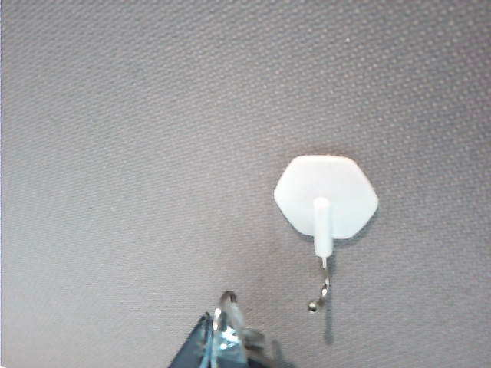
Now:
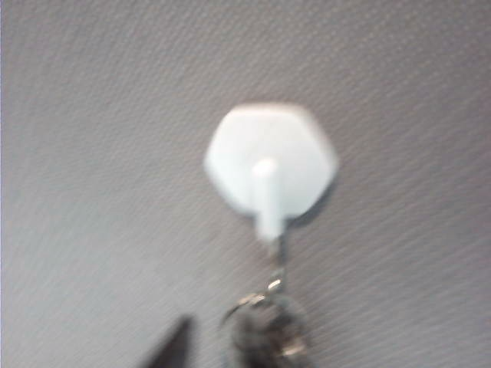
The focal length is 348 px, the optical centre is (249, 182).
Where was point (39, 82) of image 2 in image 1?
[143, 128]
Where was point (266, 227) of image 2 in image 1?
[320, 246]
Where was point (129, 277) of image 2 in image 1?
[198, 279]
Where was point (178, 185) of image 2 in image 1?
[247, 210]
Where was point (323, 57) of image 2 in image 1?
[372, 124]
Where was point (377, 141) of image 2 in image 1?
[413, 185]
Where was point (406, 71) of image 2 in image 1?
[437, 137]
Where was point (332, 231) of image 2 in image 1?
[373, 250]
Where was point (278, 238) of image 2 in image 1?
[327, 254]
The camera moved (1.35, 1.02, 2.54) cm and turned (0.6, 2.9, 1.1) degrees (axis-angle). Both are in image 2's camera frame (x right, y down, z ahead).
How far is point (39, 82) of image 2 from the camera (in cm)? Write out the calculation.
Same point in image 1: (143, 128)
Lens distortion: small
With the camera's turn undone = (143, 128) rotated by (-0.6, -2.9, -1.1) degrees = (123, 133)
Disparity in x = 123 - 39 = 84 px
Pixels from centre = 123 - 249 = -126 px
Depth = (focal length * move right - pixels from centre * move ahead) / disparity = (348 * 1.35 - (-126) * 2.54) / 84 = (469.8 - (-320.04)) / 84 = 789.84 / 84 = 9.4 cm
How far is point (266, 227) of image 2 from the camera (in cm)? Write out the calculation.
Same point in image 1: (320, 246)
Lens distortion: small
With the camera's turn undone = (320, 246) rotated by (-0.6, -2.9, -1.1) degrees = (303, 248)
Disparity in x = 303 - 266 = 37 px
Pixels from centre = 303 - 249 = 54 px
Depth = (focal length * move right - pixels from centre * move ahead) / disparity = (348 * 1.35 - 54 * 2.54) / 37 = (469.8 - 137.16) / 37 = 332.64 / 37 = 9.0 cm
